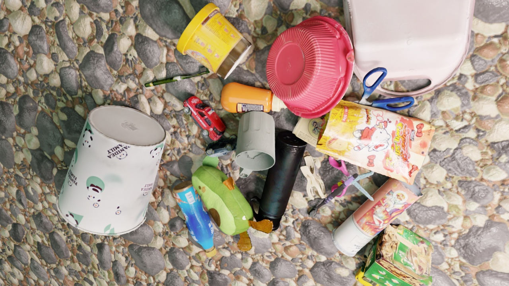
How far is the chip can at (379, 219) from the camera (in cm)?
78.8
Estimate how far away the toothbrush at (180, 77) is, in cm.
86.6
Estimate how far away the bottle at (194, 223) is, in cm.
98.0
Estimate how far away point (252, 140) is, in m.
0.755
